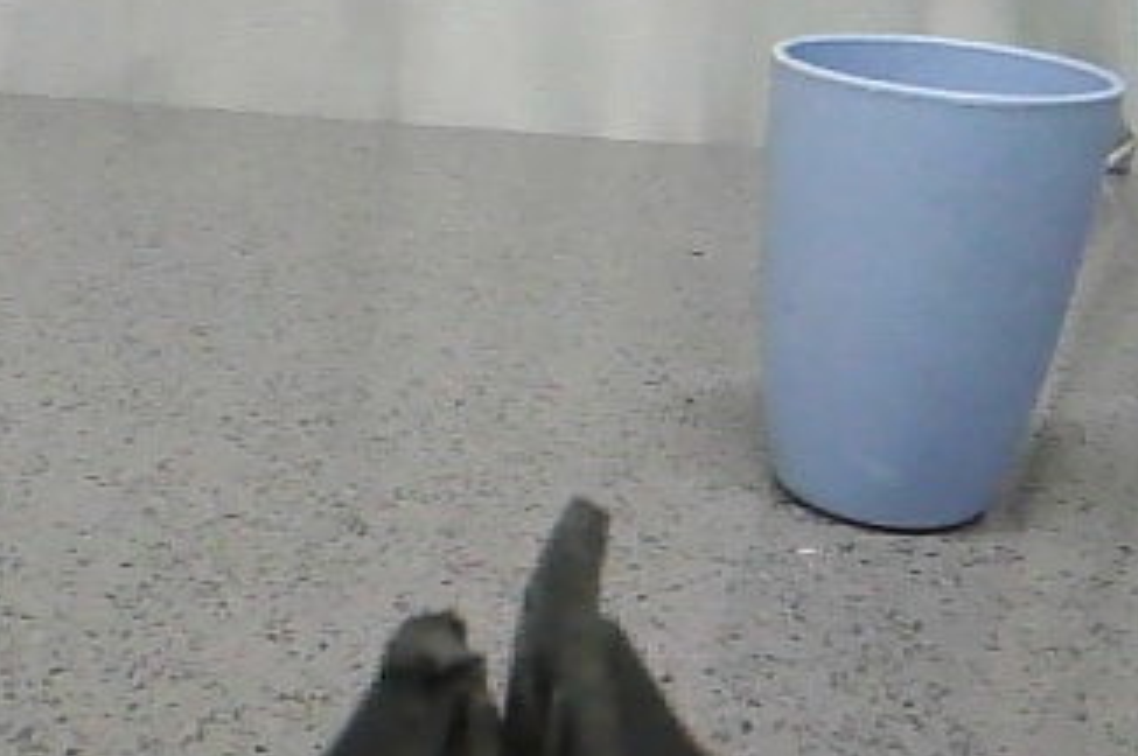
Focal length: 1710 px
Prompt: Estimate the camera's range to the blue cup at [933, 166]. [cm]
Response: About 36.0cm.

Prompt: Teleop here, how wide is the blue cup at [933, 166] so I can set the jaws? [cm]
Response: About 6.7cm.

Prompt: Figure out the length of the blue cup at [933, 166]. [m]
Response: About 0.122m.

